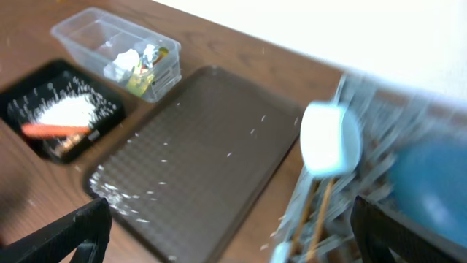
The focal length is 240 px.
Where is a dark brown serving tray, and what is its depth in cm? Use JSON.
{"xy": [182, 179], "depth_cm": 44.7}
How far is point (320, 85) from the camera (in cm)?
59.3
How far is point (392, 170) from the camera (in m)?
0.372
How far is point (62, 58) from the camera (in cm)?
59.1
